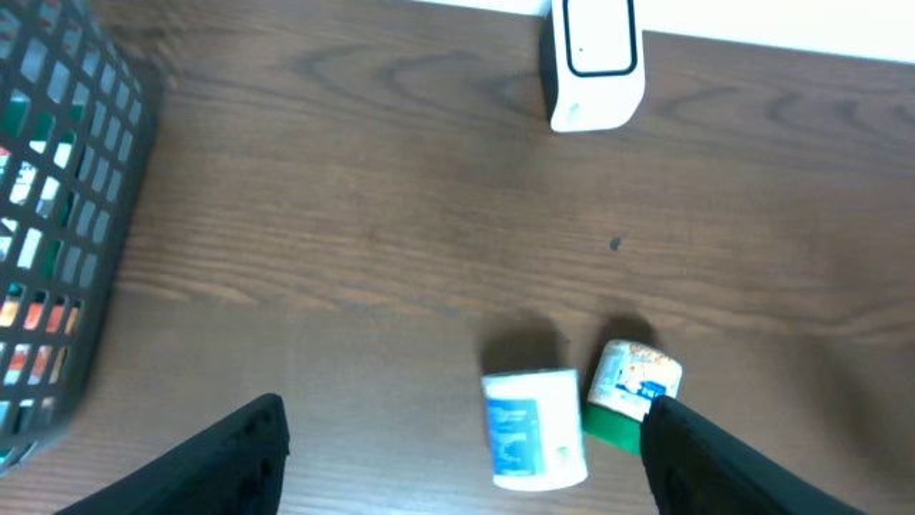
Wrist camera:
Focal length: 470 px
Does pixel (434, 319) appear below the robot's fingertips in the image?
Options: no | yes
no
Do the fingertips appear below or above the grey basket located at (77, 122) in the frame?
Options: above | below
below
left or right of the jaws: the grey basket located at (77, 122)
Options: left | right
left
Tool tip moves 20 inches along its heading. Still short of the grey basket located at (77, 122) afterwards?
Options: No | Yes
No
